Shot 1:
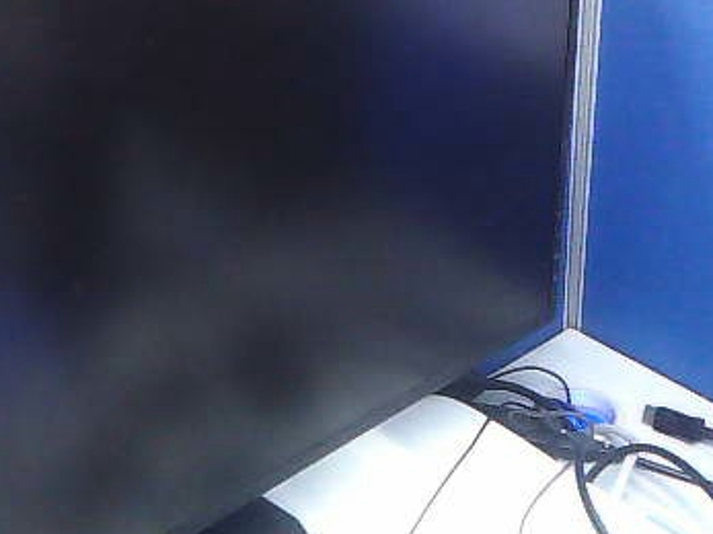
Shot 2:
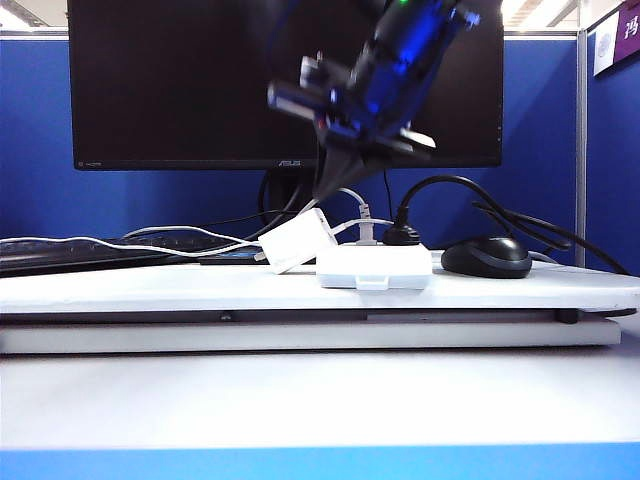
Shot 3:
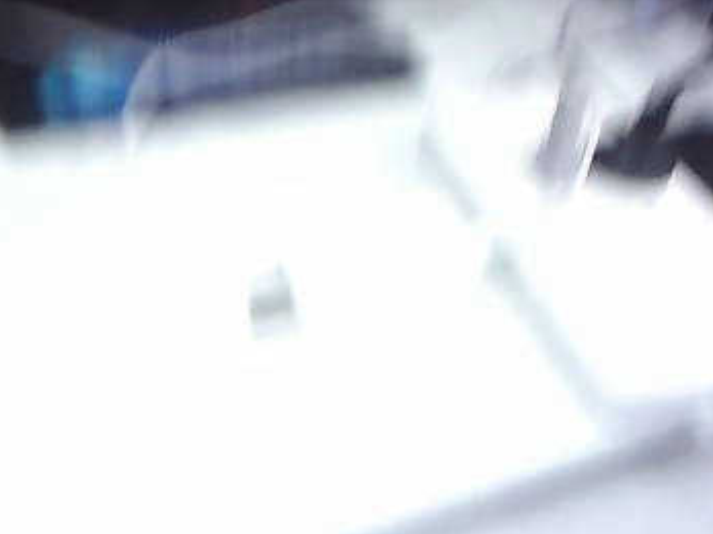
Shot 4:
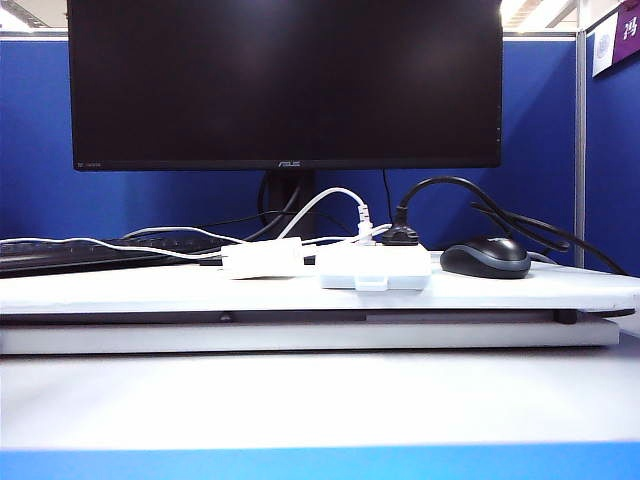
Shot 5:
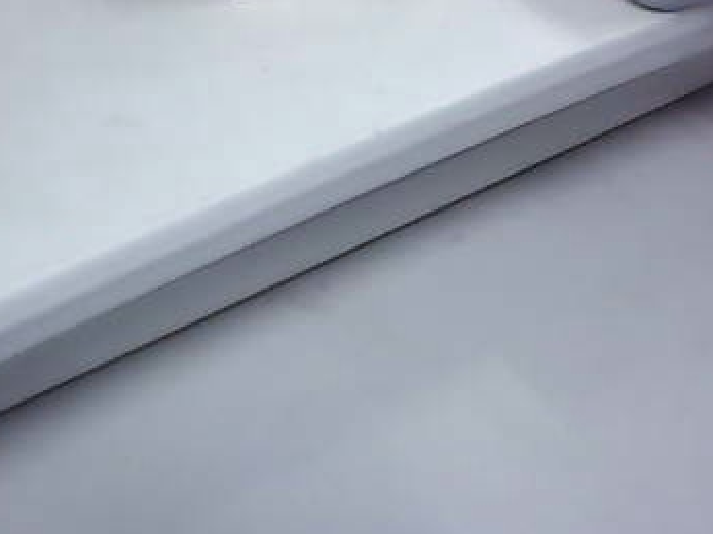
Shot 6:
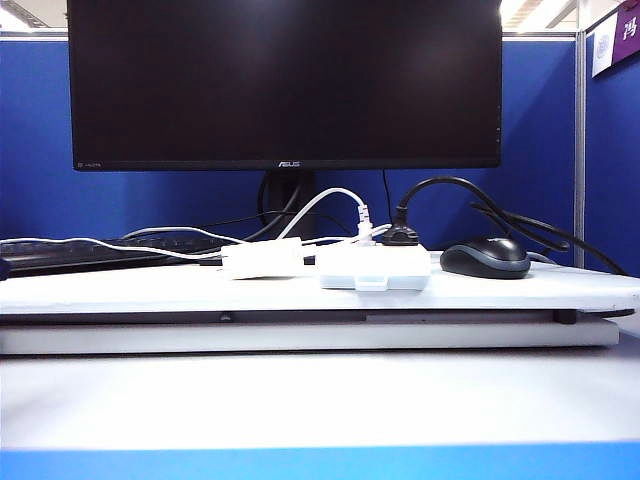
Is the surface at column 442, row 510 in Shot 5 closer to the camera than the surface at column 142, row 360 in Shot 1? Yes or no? Yes.
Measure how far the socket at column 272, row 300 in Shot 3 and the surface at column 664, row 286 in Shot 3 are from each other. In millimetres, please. 144
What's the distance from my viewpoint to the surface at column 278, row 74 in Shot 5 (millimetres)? 219
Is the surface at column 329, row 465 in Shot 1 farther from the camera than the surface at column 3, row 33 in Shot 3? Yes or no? Yes.
